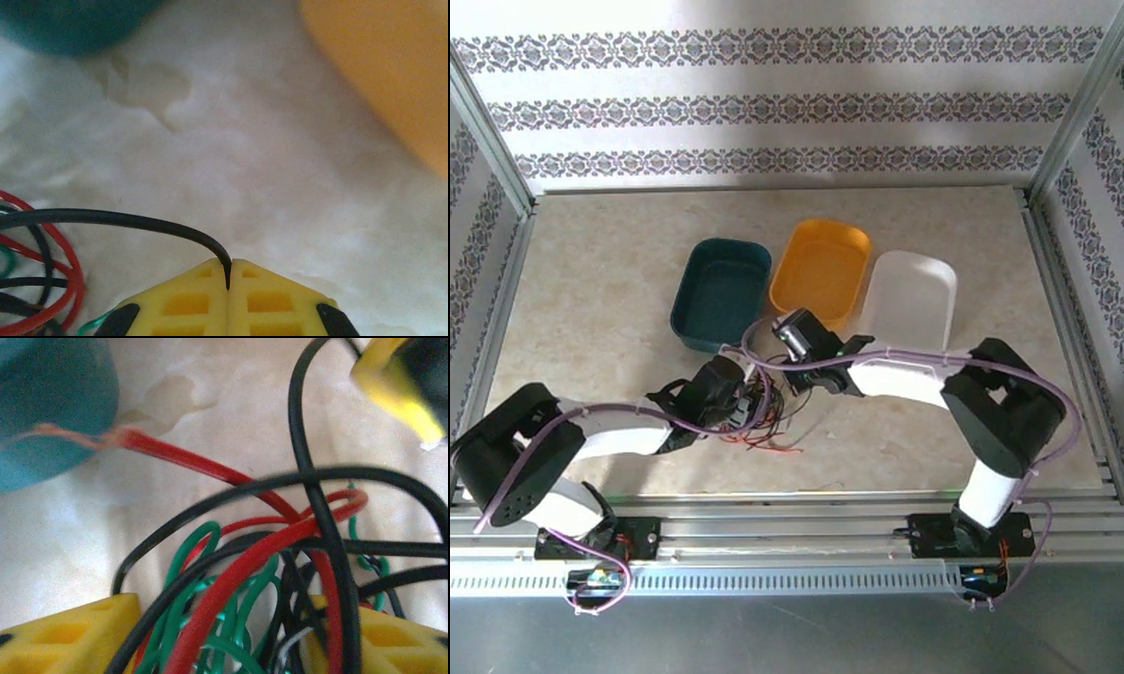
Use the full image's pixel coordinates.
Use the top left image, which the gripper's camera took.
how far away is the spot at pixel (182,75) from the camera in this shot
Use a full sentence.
From the lens, the spot at pixel (182,75) is about 4.9 in away.
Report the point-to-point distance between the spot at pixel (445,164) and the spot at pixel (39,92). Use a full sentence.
Measured point to point, the spot at pixel (445,164) and the spot at pixel (39,92) are 7.2 in apart.
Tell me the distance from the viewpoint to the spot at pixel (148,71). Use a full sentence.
The depth of the spot at pixel (148,71) is 4.9 in.
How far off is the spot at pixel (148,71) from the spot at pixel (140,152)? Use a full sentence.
The distance separating the spot at pixel (140,152) and the spot at pixel (148,71) is roughly 1.5 in.
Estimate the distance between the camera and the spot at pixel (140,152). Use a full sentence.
The camera is separated from the spot at pixel (140,152) by 4.7 in.
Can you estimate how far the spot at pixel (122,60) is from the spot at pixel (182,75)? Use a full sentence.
The spot at pixel (182,75) and the spot at pixel (122,60) sit about 1.1 in from each other.
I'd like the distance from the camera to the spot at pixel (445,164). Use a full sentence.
The spot at pixel (445,164) sits 4.7 in from the camera.
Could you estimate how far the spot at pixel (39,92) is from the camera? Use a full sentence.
The scene depth at the spot at pixel (39,92) is 4.8 in.
